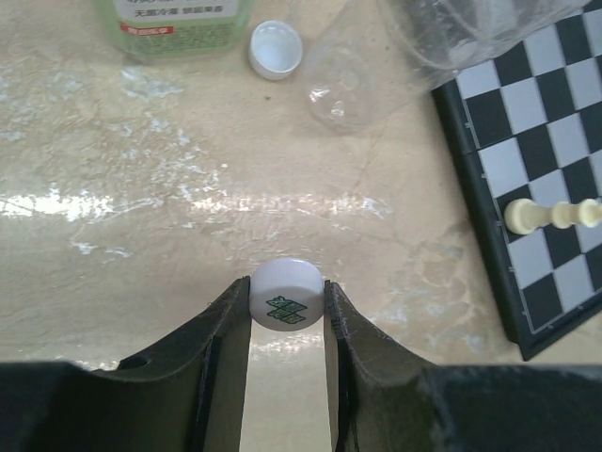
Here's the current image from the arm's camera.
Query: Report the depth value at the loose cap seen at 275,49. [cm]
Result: Depth: 22.2 cm.
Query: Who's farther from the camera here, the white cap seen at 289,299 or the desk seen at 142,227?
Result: That would be the desk.
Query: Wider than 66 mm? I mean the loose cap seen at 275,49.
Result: no
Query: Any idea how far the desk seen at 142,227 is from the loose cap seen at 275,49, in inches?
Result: Approximately 5.2 in.
